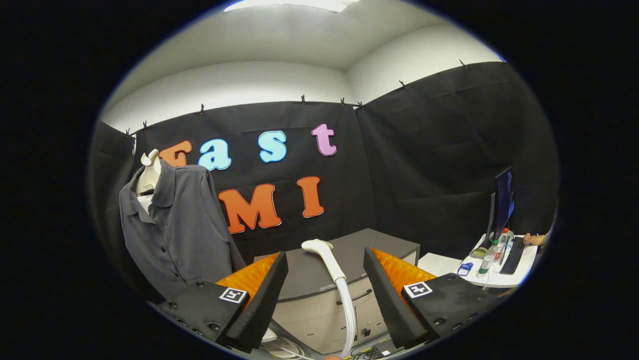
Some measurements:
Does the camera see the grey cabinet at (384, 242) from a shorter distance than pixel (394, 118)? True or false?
true
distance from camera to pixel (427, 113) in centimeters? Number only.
89.3
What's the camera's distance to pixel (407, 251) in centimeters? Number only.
43.8
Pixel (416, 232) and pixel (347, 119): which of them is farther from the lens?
pixel (347, 119)
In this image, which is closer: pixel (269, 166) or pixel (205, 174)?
pixel (205, 174)
